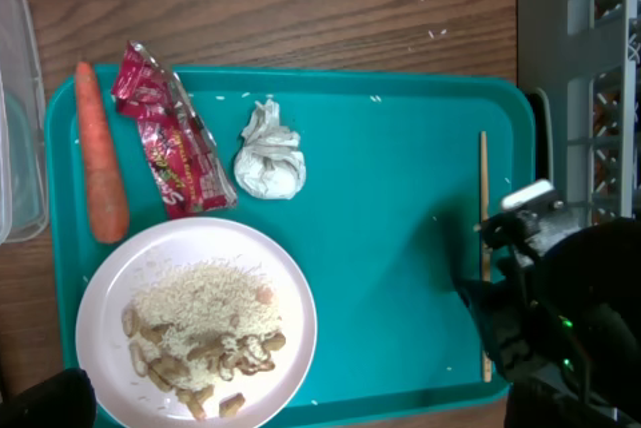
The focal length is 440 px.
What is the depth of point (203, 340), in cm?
34.2
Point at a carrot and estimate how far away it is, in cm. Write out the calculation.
Position in the image: (103, 179)
Edge pixels: (88, 63), (112, 242)
Size in pixels = sqrt((112 - 88)**2 + (242 - 63)**2) = 181 px
Real size ~ 12.7 cm
Depth = focal length * real size / size in pixels = 440 * 12.7 / 181 = 30.9 cm
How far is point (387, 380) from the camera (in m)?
0.406
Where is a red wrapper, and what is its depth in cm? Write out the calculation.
Position in the image: (150, 95)
Edge pixels: (128, 49), (206, 210)
Size in pixels = sqrt((206 - 128)**2 + (210 - 49)**2) = 179 px
Real size ~ 12.1 cm
Depth = focal length * real size / size in pixels = 440 * 12.1 / 179 = 29.7 cm
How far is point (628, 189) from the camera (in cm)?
32.3
